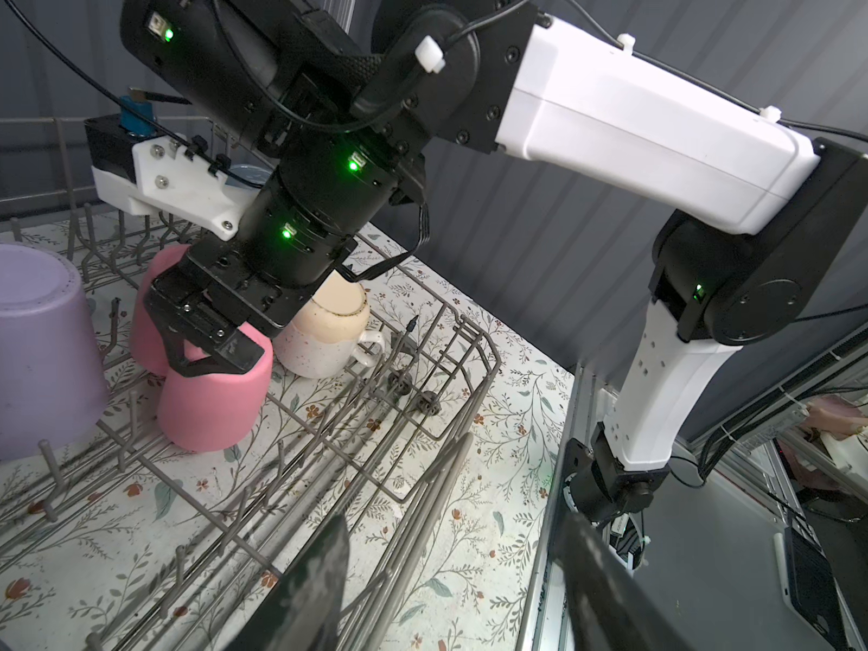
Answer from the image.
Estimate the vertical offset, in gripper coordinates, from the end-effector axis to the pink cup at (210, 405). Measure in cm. down 9.0 cm
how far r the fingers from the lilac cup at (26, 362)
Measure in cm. 29.6 cm
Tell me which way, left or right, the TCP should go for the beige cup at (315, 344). left
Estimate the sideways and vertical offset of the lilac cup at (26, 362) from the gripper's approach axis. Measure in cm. left 26.3 cm, down 3.2 cm
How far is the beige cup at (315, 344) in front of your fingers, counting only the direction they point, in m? 0.273 m
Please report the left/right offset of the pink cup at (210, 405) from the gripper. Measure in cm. left 18.7 cm
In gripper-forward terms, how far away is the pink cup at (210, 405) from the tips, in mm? 168 mm
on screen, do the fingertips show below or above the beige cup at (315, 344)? below
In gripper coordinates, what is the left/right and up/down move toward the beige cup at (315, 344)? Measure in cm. left 14.2 cm, down 10.0 cm
